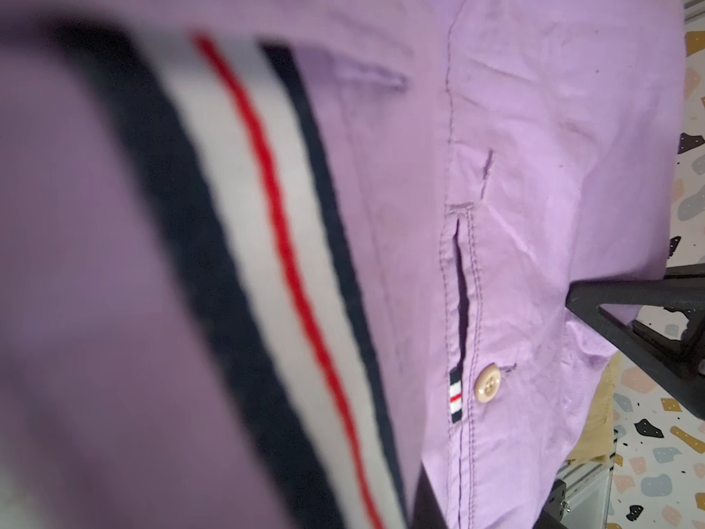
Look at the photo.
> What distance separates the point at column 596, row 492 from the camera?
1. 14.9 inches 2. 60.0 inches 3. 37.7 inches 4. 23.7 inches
4.
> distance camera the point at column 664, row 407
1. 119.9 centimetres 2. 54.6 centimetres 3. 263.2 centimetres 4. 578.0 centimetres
2.
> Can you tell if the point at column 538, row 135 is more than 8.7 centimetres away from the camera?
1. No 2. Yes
2.
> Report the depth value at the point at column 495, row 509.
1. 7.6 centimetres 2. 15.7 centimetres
2.
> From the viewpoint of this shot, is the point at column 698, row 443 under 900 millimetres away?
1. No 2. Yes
2.
